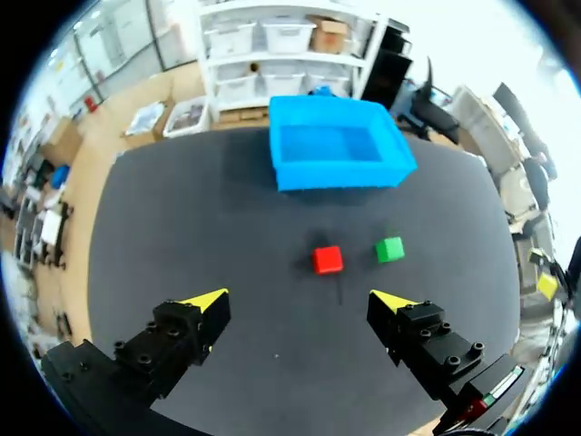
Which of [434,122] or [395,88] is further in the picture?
[395,88]

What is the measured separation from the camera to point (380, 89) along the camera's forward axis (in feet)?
4.081

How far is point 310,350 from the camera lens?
220mm

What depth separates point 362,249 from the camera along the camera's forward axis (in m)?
0.278

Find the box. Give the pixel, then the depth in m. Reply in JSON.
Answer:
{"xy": [335, 143], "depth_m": 0.346}

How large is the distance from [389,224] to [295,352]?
0.248 meters

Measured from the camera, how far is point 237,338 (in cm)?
21.4

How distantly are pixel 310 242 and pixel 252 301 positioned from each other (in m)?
0.116

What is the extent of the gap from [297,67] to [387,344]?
159.9 centimetres

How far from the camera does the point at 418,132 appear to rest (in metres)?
1.345

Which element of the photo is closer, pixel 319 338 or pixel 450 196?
pixel 319 338

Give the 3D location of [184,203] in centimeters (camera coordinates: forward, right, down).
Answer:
(27.4, -18.8, -3.2)

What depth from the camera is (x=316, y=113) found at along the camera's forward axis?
32.9cm

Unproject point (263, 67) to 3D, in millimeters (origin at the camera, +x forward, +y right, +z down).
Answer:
(1046, -256, -1130)

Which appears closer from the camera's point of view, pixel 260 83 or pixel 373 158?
pixel 373 158

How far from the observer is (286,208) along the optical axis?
11.41 inches

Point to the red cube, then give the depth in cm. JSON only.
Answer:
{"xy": [328, 260], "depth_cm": 23.8}

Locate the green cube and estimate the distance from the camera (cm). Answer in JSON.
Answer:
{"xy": [389, 249], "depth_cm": 25.2}

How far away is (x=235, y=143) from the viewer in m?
0.328

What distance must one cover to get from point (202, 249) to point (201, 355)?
0.213 metres
